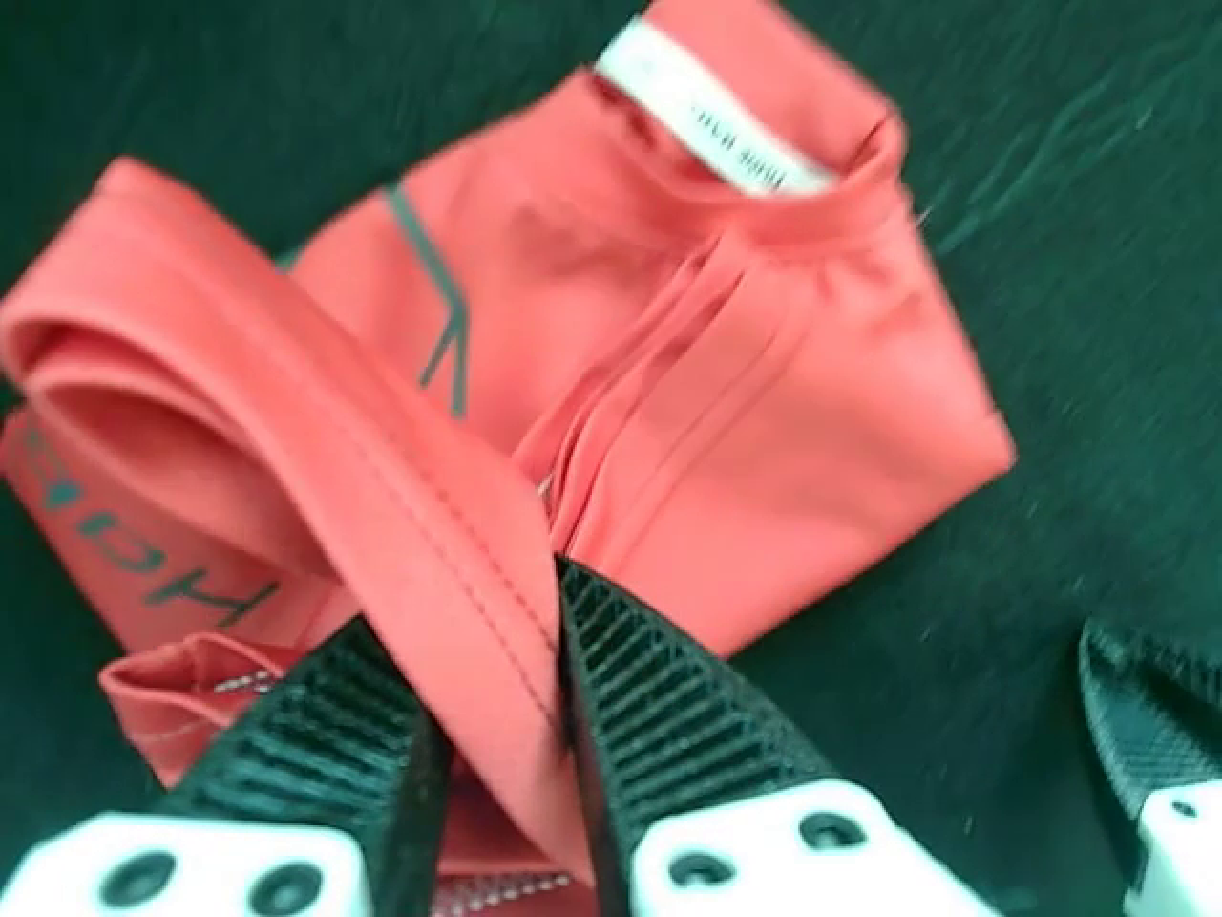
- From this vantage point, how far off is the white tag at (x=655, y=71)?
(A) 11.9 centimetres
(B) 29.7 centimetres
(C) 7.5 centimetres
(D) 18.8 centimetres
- D
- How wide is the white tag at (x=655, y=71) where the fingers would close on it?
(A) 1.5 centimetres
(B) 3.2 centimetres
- A
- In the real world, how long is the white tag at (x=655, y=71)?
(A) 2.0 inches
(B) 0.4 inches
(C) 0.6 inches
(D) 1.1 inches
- A
